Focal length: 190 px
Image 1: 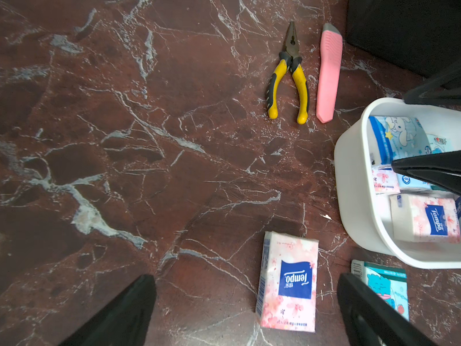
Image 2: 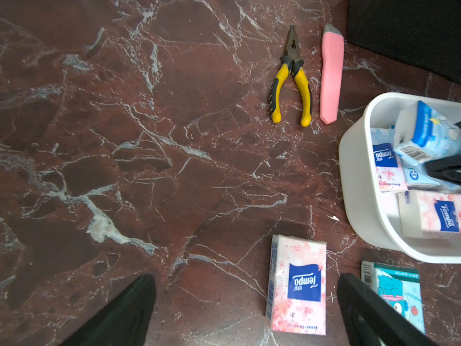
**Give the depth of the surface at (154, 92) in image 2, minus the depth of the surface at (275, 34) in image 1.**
-4.1 cm

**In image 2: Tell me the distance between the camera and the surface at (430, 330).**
20.1 cm

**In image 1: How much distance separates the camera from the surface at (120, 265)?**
18.4 cm

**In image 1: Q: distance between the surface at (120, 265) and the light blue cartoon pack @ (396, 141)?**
29.8 cm

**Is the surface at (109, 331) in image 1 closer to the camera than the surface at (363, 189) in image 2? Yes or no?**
Yes

